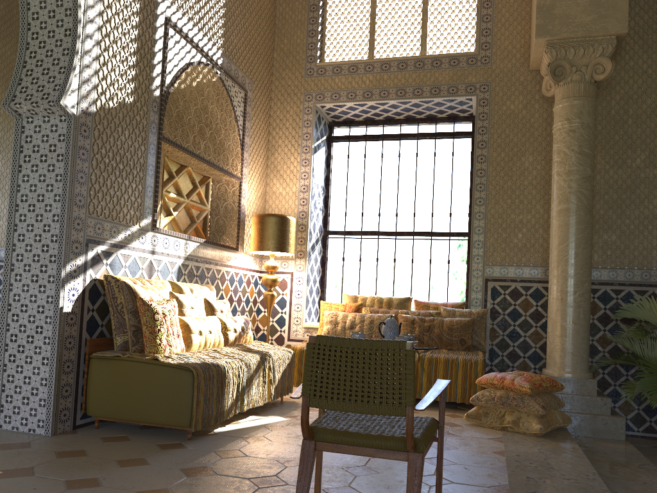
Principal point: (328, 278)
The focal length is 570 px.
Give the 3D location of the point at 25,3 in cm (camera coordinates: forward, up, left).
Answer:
(570, 275, 303)

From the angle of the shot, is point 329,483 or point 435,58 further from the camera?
point 435,58

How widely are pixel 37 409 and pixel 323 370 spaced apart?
3620mm

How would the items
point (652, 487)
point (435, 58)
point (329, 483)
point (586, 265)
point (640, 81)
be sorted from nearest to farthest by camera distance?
1. point (329, 483)
2. point (652, 487)
3. point (586, 265)
4. point (640, 81)
5. point (435, 58)

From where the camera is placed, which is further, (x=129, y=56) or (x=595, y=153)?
(x=595, y=153)

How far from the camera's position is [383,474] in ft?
15.4

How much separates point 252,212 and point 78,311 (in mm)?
4515

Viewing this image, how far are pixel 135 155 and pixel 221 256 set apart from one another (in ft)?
8.22

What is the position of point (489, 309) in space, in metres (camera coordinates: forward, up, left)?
(9.19, -0.51, -2.61)

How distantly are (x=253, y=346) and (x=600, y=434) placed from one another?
473cm

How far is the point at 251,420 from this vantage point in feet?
21.7

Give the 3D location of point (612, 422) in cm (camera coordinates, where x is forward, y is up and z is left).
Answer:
(746, -189, -373)

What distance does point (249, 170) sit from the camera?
31.7 ft

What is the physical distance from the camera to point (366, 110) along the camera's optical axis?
10410mm

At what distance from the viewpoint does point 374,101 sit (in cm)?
994

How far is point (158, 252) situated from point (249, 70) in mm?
4061

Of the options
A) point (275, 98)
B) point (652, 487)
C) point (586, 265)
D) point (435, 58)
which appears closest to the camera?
point (652, 487)

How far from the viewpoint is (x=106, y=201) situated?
20.0 ft

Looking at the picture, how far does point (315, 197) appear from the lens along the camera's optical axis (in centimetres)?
1046

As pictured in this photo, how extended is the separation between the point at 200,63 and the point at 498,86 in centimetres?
481

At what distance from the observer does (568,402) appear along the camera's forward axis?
7753 mm

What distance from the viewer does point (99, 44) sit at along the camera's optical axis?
5908 millimetres
